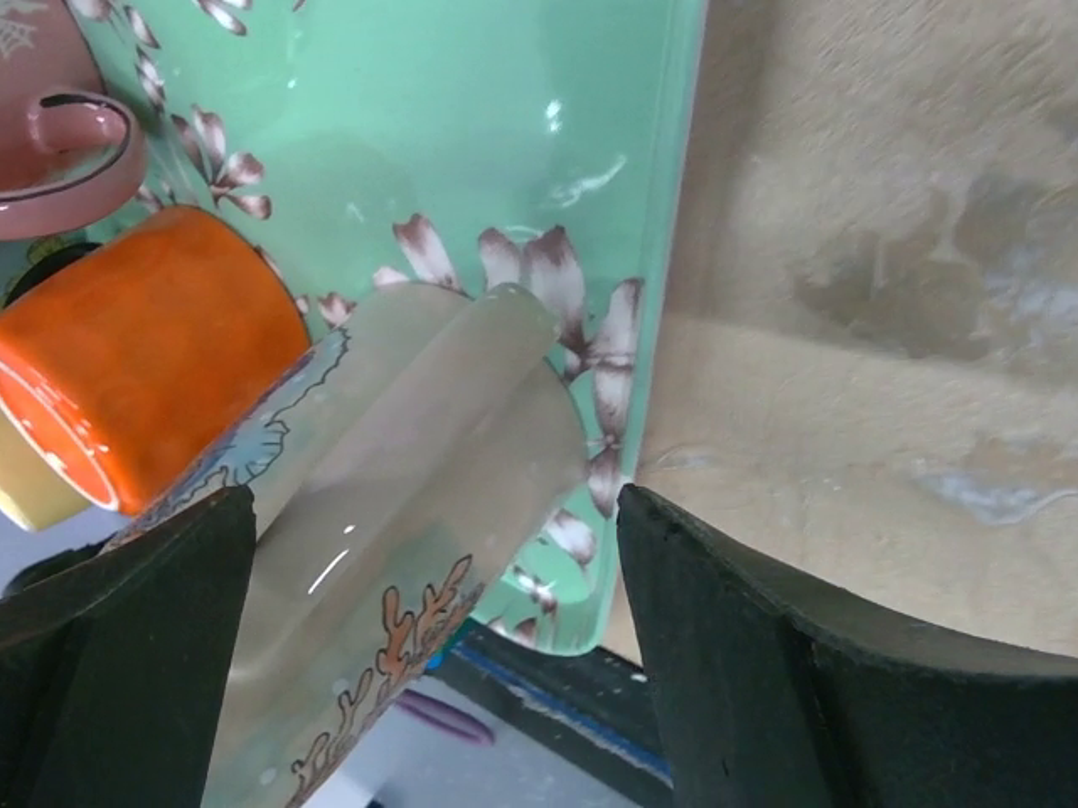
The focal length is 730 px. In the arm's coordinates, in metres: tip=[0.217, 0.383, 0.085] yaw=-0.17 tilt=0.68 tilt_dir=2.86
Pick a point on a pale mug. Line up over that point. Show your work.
Pale mug: pixel (421, 457)
Where the gripper would land: (611, 364)
Error right in the image ≈ -0.019 m
Error up in the image ≈ -0.002 m
Image right, in the arm's axes = (cos(yaw), sin(yaw)) = (cos(-0.17), sin(-0.17)) = (0.986, -0.169)
Image up, in the arm's axes = (-sin(yaw), cos(yaw)) = (0.169, 0.986)
Move = error right × image right + error up × image up = -0.019 × (0.986, -0.169) + (-0.002) × (0.169, 0.986) = (-0.019, 0.001) m
Goal = tip + move = (0.217, 0.383) + (-0.019, 0.001) = (0.198, 0.384) m
Length of the move = √((-0.019)² + 0.001²) = 0.019 m
Already lined up (within 0.02 m)? 0.019 < 0.02, so yes
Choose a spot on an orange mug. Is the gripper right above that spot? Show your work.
Orange mug: pixel (135, 354)
Where the gripper would land: (611, 364)
Error right in the image ≈ -0.131 m
Error up in the image ≈ -0.023 m
Image right, in the arm's axes = (cos(yaw), sin(yaw)) = (cos(-0.17), sin(-0.17)) = (0.986, -0.169)
Image up, in the arm's axes = (-sin(yaw), cos(yaw)) = (0.169, 0.986)
Move = error right × image right + error up × image up = -0.131 × (0.986, -0.169) + (-0.023) × (0.169, 0.986) = (-0.133, -0.001) m
Goal = tip + move = (0.217, 0.383) + (-0.133, -0.001) = (0.084, 0.382) m
Length of the move = √((-0.133)² + (-0.001)²) = 0.133 m
Lined up (within 0.02 m)? 0.133 ≥ 0.02, so no
